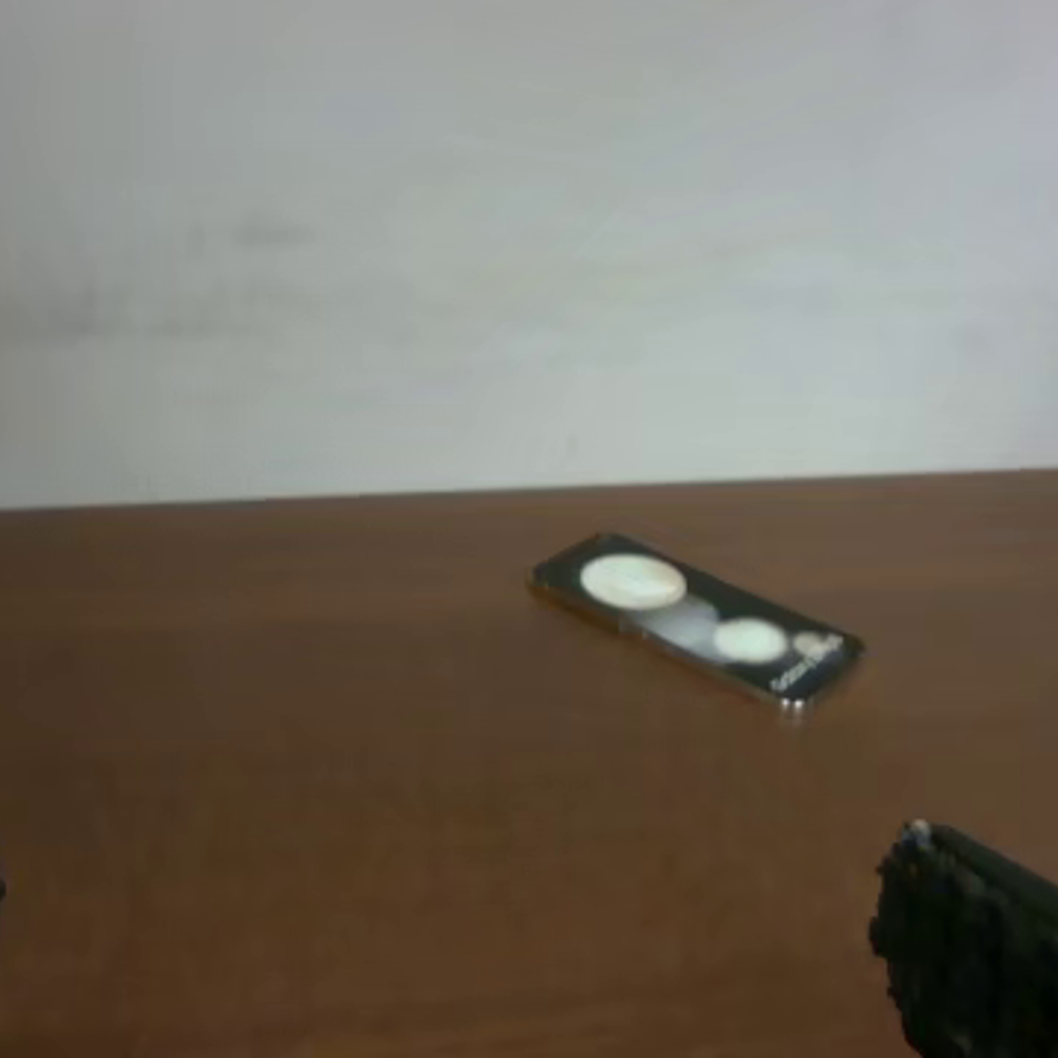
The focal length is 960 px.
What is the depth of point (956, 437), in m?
0.646
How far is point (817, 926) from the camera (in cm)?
32.5
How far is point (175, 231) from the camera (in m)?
0.549
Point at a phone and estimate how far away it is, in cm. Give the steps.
Pixel: (646, 596)
Opposite edges: (559, 551), (839, 683)
Apparent size = √((839 − 559)² + (683 − 551)²) = 310 px
Real size ≈ 16.8 cm
Depth = focal length × real size / apparent size = 960 × 16.8 / 310 = 52.0 cm
